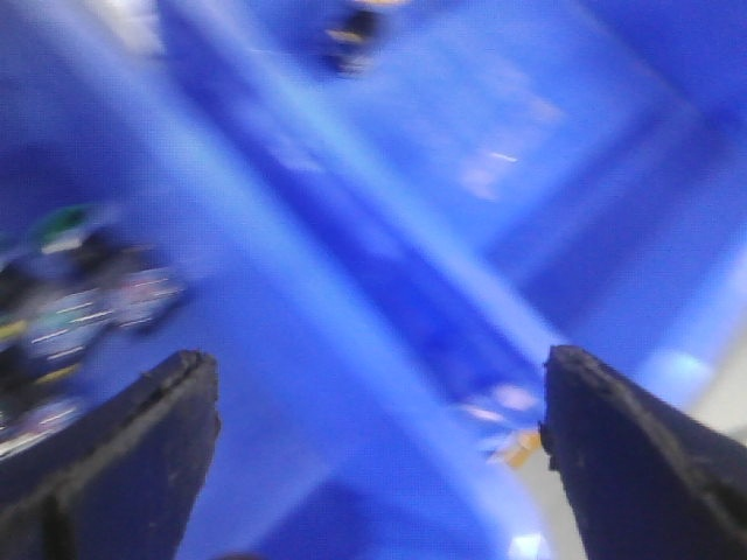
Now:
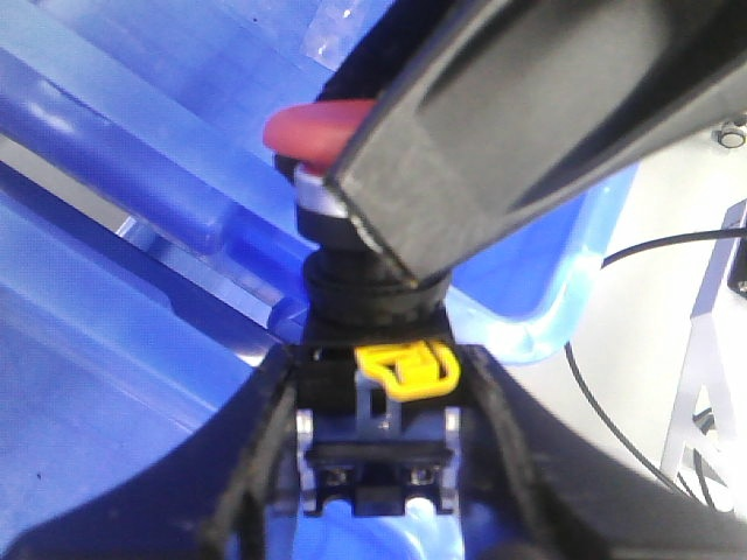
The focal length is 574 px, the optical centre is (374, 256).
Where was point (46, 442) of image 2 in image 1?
hidden
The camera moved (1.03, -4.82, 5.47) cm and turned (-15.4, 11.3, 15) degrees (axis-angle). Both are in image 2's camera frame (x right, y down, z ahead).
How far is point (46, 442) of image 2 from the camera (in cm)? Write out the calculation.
Same point in image 1: hidden, so can't triangulate
Estimated depth ~ 26.6 cm
